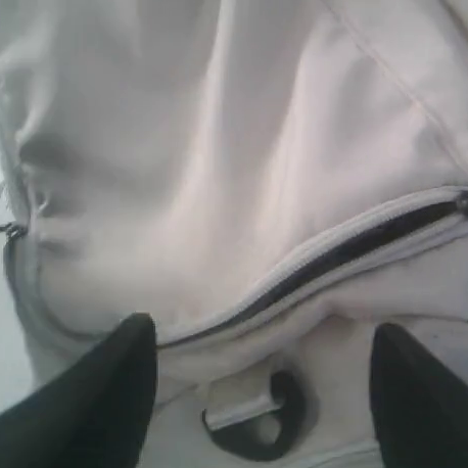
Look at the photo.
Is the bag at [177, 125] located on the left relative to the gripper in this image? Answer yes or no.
yes
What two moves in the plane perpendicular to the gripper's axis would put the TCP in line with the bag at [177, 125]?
2.0 inches to the left, 0.9 inches up
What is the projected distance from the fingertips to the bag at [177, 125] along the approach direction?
8.0 inches
